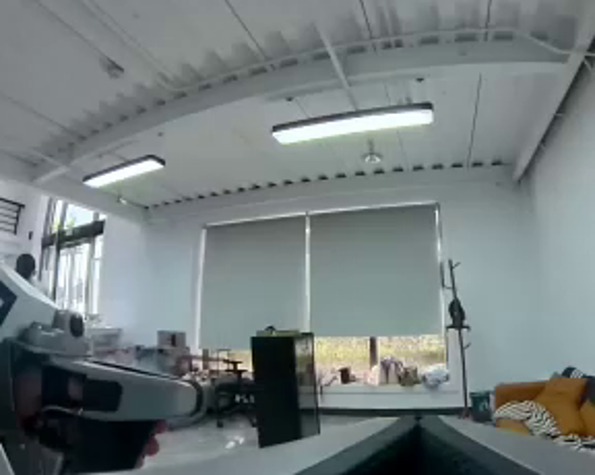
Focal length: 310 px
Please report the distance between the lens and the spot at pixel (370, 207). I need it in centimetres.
386.1

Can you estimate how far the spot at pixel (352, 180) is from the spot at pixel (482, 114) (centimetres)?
187.2

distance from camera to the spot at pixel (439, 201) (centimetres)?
340.0

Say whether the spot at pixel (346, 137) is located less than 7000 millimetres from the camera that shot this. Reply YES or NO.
YES

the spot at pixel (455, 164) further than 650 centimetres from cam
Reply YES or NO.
NO

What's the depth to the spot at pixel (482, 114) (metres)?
2.345

